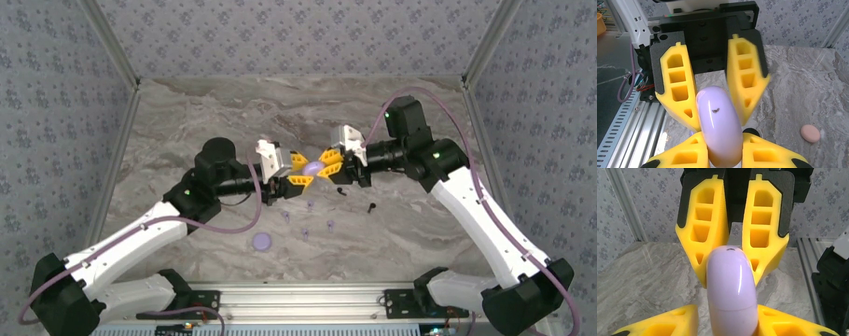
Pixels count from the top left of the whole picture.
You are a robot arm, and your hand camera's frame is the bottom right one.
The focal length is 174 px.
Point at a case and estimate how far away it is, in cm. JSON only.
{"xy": [732, 297], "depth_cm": 6.5}
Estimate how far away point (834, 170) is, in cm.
55.0
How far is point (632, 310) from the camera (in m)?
0.476
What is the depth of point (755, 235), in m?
0.099
